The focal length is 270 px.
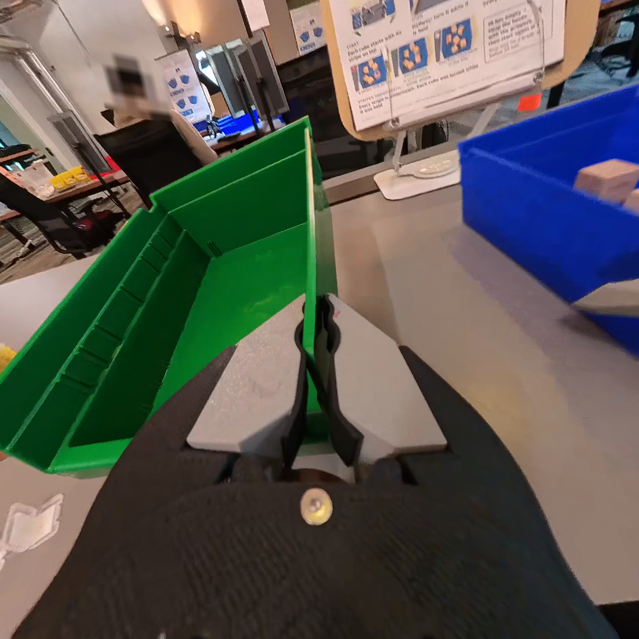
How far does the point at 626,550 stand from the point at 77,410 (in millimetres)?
338

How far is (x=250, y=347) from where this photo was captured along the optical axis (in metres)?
0.094

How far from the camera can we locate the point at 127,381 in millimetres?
223

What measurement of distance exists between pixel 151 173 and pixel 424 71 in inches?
71.33

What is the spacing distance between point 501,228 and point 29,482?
0.571 metres

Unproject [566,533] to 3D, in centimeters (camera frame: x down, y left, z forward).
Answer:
(11.9, -13.8, 14.9)

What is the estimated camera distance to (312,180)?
0.185 metres

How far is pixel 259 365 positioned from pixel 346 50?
48.8 centimetres

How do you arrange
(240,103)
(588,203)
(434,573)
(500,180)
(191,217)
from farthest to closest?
(240,103), (191,217), (500,180), (588,203), (434,573)

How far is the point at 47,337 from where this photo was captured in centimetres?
18.6

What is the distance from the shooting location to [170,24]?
4.798m

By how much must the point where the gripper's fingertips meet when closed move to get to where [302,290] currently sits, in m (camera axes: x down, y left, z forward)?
(-0.013, 0.016, 0.105)

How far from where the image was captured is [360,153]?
152.8cm

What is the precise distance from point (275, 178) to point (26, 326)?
2.044ft

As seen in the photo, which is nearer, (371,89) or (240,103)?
(371,89)

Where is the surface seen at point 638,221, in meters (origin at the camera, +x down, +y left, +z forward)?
(-0.061, -0.199, 0.168)

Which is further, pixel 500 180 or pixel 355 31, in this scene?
pixel 355 31

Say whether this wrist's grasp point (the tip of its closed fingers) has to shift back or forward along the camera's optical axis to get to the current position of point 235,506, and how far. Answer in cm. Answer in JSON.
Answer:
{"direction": "back", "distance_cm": 10.3}

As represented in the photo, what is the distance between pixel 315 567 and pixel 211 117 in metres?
3.017

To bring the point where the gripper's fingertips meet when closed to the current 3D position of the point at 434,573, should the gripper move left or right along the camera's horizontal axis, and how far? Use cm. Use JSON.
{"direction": "right", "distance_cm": 1.8}

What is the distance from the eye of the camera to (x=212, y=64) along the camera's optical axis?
1461mm

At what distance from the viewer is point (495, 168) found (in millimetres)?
276

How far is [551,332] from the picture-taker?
0.235 m

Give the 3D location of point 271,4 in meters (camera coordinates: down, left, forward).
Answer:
(-4.342, 0.662, 3.692)

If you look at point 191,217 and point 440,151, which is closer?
point 191,217

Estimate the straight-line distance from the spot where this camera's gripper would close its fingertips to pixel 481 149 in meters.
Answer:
0.335

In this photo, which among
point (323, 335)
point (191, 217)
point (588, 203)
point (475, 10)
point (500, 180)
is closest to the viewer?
point (323, 335)
